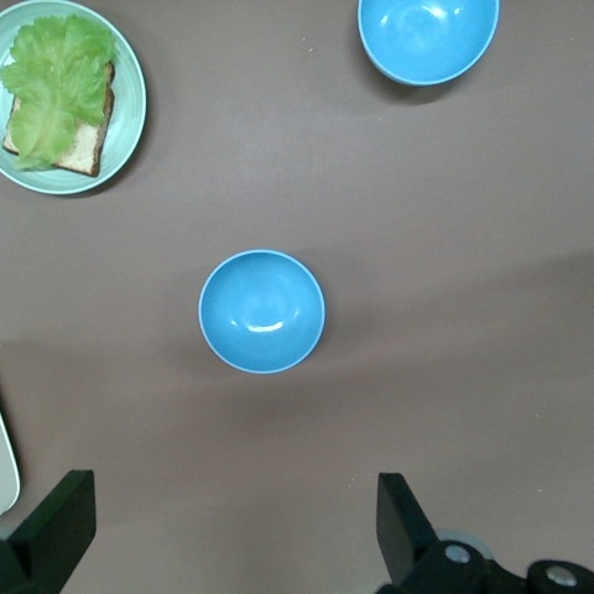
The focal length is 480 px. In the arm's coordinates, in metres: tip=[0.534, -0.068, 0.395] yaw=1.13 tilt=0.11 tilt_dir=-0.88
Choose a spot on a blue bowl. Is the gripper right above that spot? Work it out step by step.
Blue bowl: at (260, 302)
Going straight down, the gripper lands at: (276, 292)
Offset right in the picture: about -0.018 m
Offset up in the picture: about -0.012 m
Picture right, in the arm's axes = (cos(yaw), sin(yaw)) = (cos(1.13), sin(1.13)) = (0.427, 0.904)
Picture up, in the arm's axes = (-sin(yaw), cos(yaw)) = (-0.904, 0.427)
Move = offset right * picture right + offset up * picture up = -0.018 * (0.427, 0.904) + (-0.012) * (-0.904, 0.427) = (0.003, -0.021) m
Goal = tip + move = (0.534, -0.068) + (0.003, -0.021) = (0.537, -0.089) m
Distance to move = sqrt(0.003^2 + (-0.021)^2) = 0.021 m
Lined up (within 0.02 m)? 0.021 >= 0.02, so no
